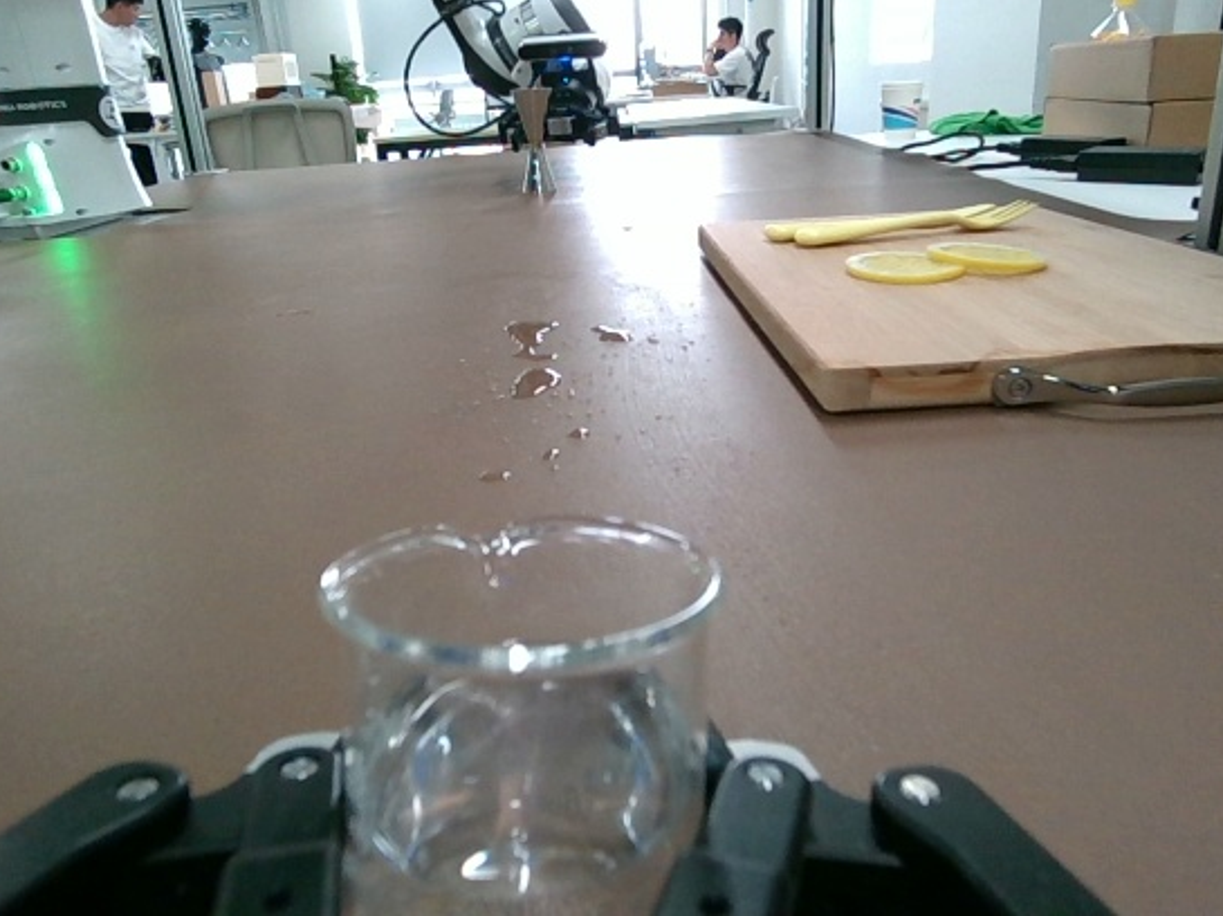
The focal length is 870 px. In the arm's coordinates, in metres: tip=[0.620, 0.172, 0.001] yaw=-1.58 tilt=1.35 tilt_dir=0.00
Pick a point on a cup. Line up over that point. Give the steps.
Cup: at (526, 737)
Going straight down, the gripper lands at: (553, 744)
Offset right in the image ~ 0.001 m
Offset up in the image ~ -0.039 m
Image right, in the arm's axes = (cos(yaw), sin(yaw)) = (cos(-1.58), sin(-1.58)) = (-0.009, -1.000)
Image up, in the arm's axes = (-sin(yaw), cos(yaw)) = (1.000, -0.009)
Move = offset right * image right + offset up * image up = 0.001 * (-0.009, -1.000) + (-0.039) * (1.000, -0.009) = (-0.039, -0.001) m
New position = tip + move = (0.620, 0.172) + (-0.039, -0.001) = (0.581, 0.171) m
Length of the move = sqrt((-0.039)**2 + (-0.001)**2) = 0.039 m
Lined up already (within 0.02 m)? 0.039 >= 0.02, so no
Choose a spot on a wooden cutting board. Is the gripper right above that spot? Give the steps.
Wooden cutting board: at (1125, 308)
Going straight down, the gripper lands at: (553, 744)
Offset right in the image ~ 0.231 m
Offset up in the image ~ 0.208 m
Image right, in the arm's axes = (cos(yaw), sin(yaw)) = (cos(-1.58), sin(-1.58)) = (-0.009, -1.000)
Image up, in the arm's axes = (-sin(yaw), cos(yaw)) = (1.000, -0.009)
Move = offset right * image right + offset up * image up = 0.231 * (-0.009, -1.000) + 0.208 * (1.000, -0.009) = (0.206, -0.233) m
New position = tip + move = (0.620, 0.172) + (0.206, -0.233) = (0.826, -0.061) m
Length of the move = sqrt(0.206**2 + (-0.233)**2) = 0.311 m
Lined up (within 0.02 m)? 0.311 >= 0.02, so no
